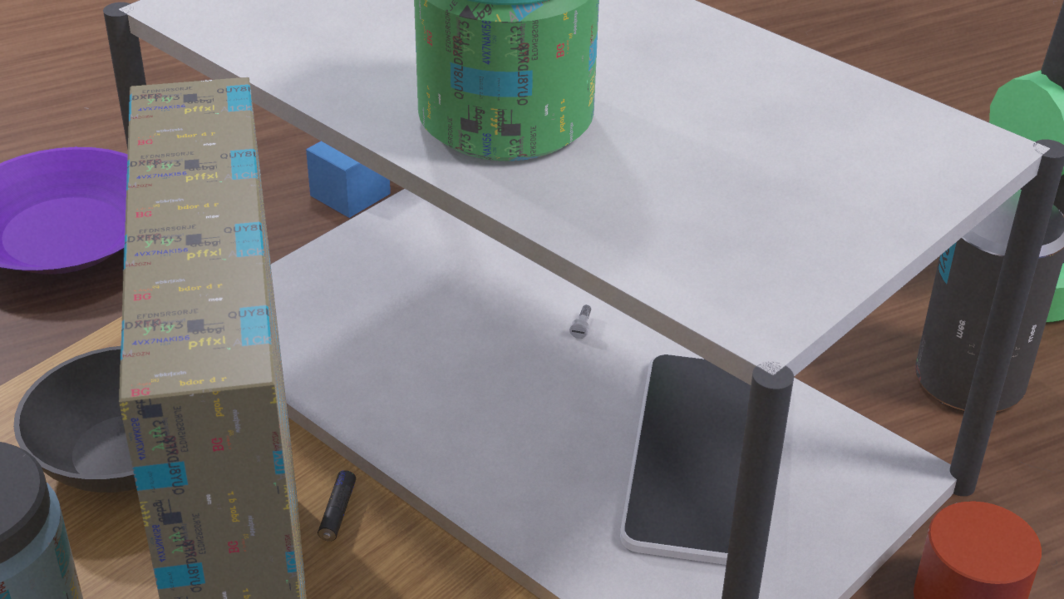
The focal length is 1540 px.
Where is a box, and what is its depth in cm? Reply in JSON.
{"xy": [205, 350], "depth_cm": 53.6}
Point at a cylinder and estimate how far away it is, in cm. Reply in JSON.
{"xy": [977, 554], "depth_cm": 76.3}
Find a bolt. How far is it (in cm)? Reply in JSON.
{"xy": [581, 324], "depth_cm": 93.5}
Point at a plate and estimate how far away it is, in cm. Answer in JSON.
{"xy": [61, 209], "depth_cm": 105.3}
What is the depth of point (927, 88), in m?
1.203
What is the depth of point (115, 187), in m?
1.063
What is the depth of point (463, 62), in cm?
67.5
